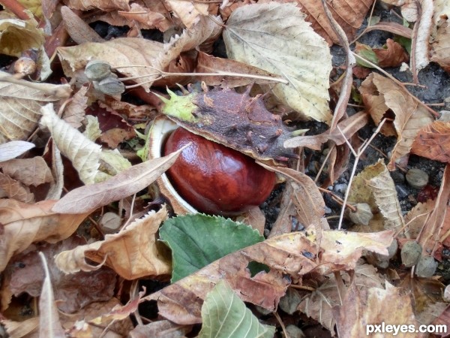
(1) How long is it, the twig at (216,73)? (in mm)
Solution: 54 mm.
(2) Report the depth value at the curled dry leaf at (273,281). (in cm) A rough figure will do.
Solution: 23 cm.
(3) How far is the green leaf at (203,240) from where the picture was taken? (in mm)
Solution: 235 mm.
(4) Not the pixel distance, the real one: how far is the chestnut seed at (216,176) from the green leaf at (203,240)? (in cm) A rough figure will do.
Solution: 2 cm.
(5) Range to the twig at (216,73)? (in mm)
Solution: 253 mm.
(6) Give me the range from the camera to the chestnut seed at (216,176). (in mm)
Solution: 231 mm.
